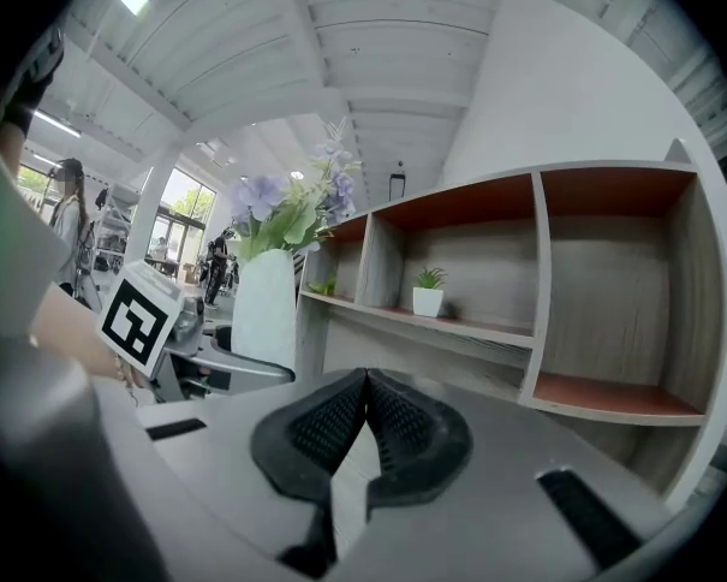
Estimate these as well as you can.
Tell me the distance from the viewpoint to the spot at (359,423). Roughly is fine. -> 10 cm
Estimate the distance from the camera to the spot at (370,167). Roughly is fine. -> 221 cm
how about the spot at (389,162), is it farther than 400 cm from the camera
(Y/N) -> N
Let me know the depth of the spot at (457,192). Roughly is fine. -> 25 cm
How much greater is the camera distance to the spot at (445,124) than to the spot at (463,342)? Roughly is fine. -> 98 cm
Give the depth of the spot at (313,325) relative to the camera. Roughly is fine. -> 65 cm
